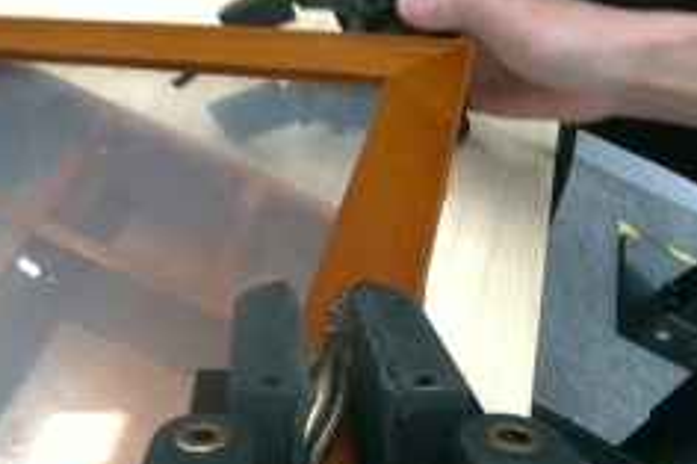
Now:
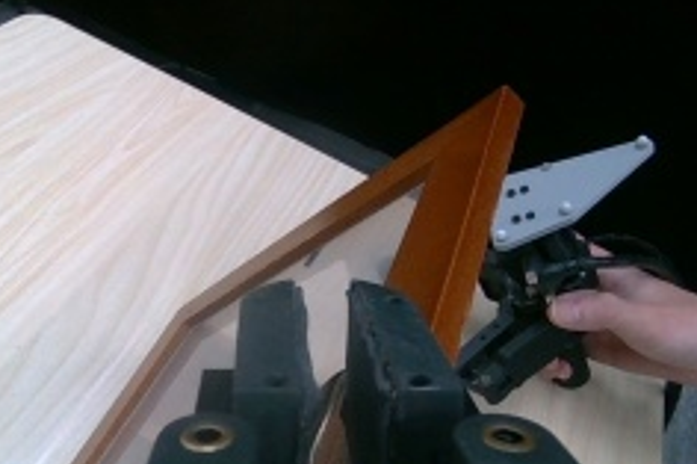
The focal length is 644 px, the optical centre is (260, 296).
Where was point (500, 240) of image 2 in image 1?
out of view
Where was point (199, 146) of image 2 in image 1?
out of view
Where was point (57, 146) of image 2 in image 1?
out of view
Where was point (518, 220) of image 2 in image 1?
out of view
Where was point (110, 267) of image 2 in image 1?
out of view
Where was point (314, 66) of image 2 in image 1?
out of view
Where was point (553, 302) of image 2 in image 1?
out of view
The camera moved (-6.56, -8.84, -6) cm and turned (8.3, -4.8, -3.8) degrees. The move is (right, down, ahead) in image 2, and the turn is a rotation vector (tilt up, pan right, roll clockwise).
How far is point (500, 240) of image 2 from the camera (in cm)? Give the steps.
Same point in image 1: out of view, so can't triangulate
Depth: about 33.5 cm
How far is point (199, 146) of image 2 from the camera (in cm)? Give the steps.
Same point in image 1: out of view, so can't triangulate
Depth: about 50.8 cm
